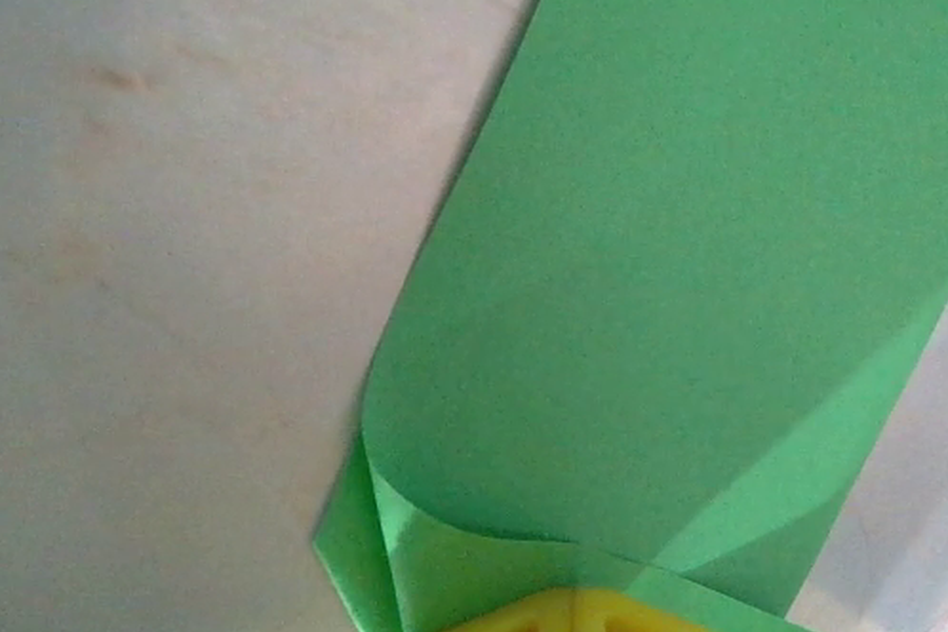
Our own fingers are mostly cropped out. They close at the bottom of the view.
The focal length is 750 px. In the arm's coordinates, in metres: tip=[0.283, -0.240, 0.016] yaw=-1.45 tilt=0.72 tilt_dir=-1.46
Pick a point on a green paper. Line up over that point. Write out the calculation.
Green paper: pixel (747, 238)
Going straight down, the gripper lands at: (562, 621)
Gap right in the image ≈ 0.028 m
Gap up in the image ≈ 0.044 m
Image right, in the arm's axes = (cos(yaw), sin(yaw)) = (cos(-1.45), sin(-1.45)) = (0.121, -0.993)
Image up, in the arm's axes = (-sin(yaw), cos(yaw)) = (0.993, 0.121)
Move = gap right × image right + gap up × image up = 0.028 × (0.121, -0.993) + 0.044 × (0.993, 0.121) = (0.047, -0.022) m
New position = tip + move = (0.283, -0.240) + (0.047, -0.022) = (0.330, -0.262) m
Distance to move = √(0.047² + (-0.022)²) = 0.052 m
Lined up already (within 0.02 m)? 0.052 ≥ 0.02, so no
